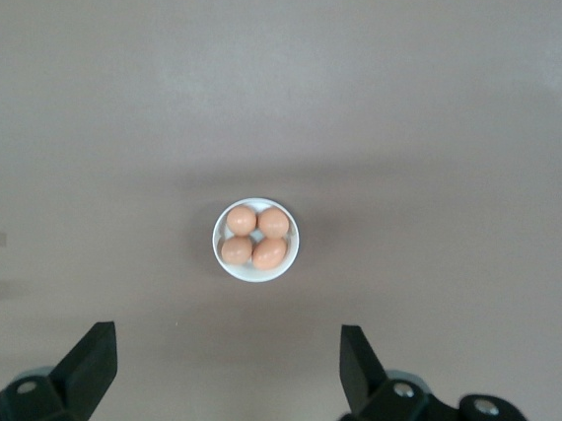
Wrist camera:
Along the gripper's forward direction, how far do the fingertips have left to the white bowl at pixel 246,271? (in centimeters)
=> 36.8 cm
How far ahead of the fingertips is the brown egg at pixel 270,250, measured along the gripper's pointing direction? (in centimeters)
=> 35.6 cm
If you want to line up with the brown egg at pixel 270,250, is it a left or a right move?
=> right
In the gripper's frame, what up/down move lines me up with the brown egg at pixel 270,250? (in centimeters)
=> down: 6.0 cm
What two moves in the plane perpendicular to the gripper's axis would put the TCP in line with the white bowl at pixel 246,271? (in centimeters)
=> right: 0.1 cm and down: 9.3 cm
